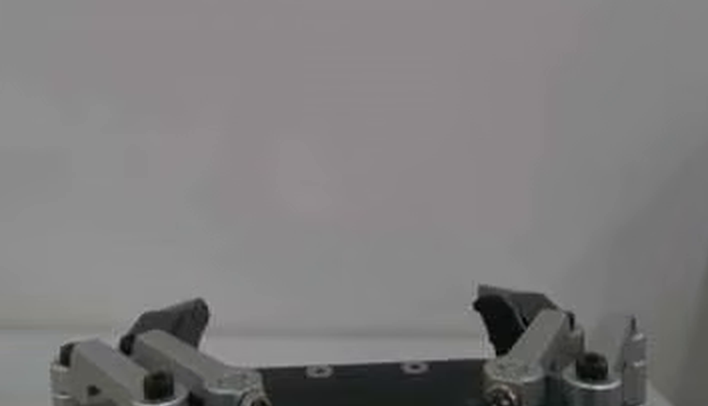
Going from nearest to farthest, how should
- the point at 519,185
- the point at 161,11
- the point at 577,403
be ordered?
the point at 577,403, the point at 161,11, the point at 519,185

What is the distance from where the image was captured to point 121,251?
0.56m

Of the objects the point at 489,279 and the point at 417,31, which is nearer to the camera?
the point at 417,31

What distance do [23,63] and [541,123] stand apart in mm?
426

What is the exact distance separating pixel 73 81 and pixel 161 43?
0.263ft

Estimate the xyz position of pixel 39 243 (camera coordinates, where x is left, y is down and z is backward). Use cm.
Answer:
(27.4, 3.5, -55.7)

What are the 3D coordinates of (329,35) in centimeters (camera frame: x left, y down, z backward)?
(2.1, -13.4, -51.8)

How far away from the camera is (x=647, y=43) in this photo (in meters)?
0.53

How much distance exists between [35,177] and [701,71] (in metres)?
0.56

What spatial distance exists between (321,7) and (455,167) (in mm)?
171

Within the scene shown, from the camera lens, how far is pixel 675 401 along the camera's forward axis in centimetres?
61.9

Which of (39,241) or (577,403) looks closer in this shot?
(577,403)

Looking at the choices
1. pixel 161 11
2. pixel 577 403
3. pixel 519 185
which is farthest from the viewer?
pixel 519 185

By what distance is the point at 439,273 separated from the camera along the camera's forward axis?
0.58 meters

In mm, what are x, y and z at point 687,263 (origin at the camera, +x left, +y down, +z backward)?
(-283, 50, -585)

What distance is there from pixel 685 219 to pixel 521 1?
9.15 inches

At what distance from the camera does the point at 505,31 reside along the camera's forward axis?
52.3 centimetres

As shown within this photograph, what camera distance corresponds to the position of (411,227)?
56.7cm

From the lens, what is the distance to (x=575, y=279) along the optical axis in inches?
23.06

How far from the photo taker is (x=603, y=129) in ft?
1.80

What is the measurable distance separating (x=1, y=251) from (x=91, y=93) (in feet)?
0.54

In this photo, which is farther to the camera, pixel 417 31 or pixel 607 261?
pixel 607 261

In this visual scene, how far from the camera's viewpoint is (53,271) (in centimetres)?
56.5
